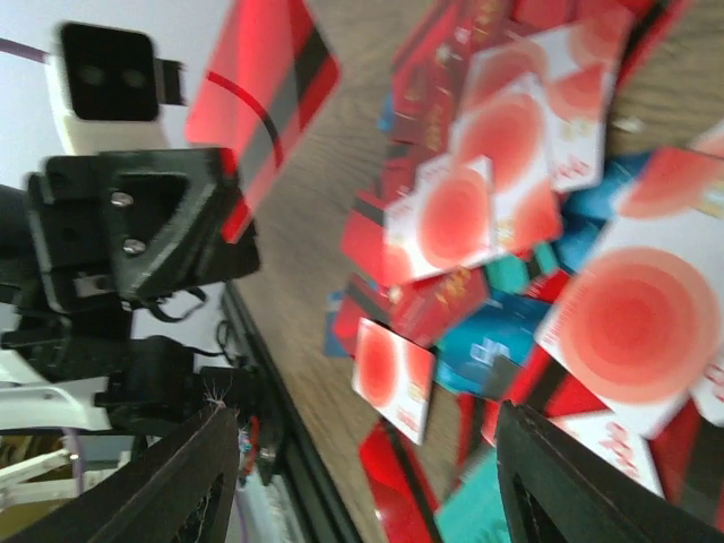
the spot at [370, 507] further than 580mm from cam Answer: no
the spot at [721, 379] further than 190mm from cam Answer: no
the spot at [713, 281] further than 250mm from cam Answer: no
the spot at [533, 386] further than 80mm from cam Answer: yes
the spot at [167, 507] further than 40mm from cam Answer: yes
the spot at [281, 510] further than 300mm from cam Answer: yes
